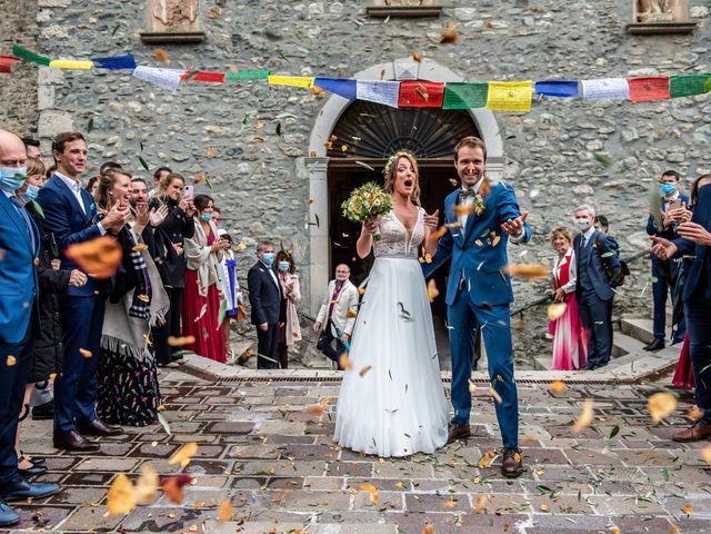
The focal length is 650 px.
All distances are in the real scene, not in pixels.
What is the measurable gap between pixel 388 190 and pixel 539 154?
598 cm

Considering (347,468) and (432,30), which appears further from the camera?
(432,30)

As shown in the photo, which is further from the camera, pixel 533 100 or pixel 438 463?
pixel 533 100

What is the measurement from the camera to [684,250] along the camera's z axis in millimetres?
4902

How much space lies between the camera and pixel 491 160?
402 inches

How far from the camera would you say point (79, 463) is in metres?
4.20

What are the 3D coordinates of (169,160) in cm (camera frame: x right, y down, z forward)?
(-294, -168, 1027)

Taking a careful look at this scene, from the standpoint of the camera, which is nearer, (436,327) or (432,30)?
(432,30)

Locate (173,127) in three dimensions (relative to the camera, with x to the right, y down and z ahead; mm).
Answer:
(-2880, -2211, 10297)

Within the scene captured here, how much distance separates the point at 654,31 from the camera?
990 cm

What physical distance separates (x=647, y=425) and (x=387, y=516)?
2.78 meters

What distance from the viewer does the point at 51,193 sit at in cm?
440

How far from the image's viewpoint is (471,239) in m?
4.47

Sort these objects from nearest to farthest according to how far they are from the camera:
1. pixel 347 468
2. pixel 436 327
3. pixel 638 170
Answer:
pixel 347 468, pixel 638 170, pixel 436 327

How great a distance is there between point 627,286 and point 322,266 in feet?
15.7

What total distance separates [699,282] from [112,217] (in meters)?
4.11

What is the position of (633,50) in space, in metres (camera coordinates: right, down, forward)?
(4.28, -3.32, 9.98)

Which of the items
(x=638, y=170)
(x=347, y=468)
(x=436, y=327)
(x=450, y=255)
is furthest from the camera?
(x=436, y=327)

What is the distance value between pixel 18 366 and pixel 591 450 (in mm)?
3735

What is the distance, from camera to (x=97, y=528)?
10.7 feet

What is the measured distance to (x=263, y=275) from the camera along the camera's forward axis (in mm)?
8242

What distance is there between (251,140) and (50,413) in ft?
19.5

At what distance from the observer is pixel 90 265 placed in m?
4.49
